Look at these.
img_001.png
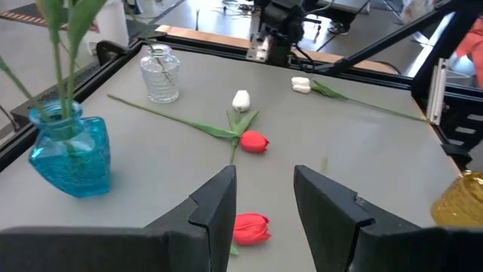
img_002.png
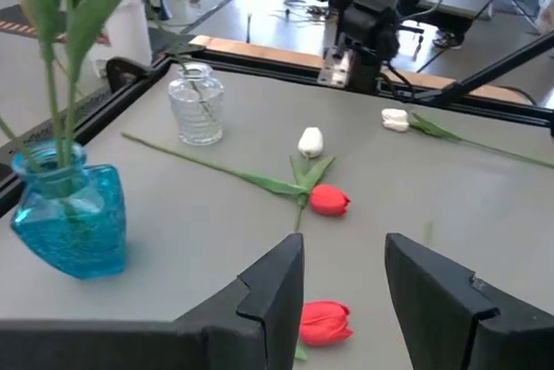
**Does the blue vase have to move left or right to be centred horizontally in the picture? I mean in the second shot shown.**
right

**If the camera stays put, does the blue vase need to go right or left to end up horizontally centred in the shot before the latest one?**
right

